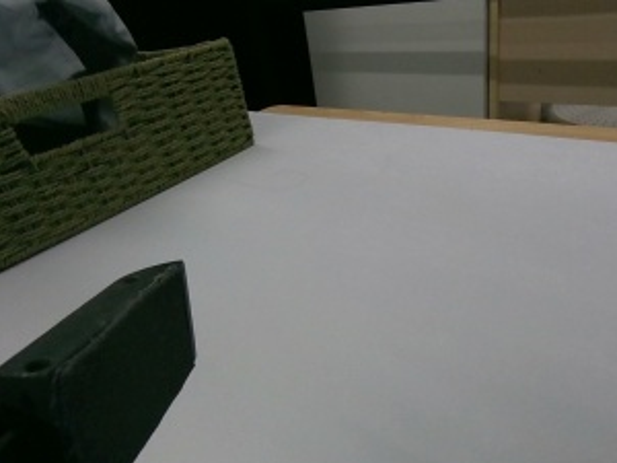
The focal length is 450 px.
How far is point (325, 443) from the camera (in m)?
0.191
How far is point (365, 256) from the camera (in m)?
0.307
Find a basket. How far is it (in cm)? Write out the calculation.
Position in the image: (17, 200)
Edge pixels: (41, 90), (103, 220)
Span in pixels = sqrt((103 - 41)**2 + (220 - 90)**2) = 144 px
Actual span ~ 11.5 cm
Depth = focal length * actual span / span in pixels = 450 * 11.5 / 144 = 35.9 cm
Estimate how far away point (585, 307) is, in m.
0.239
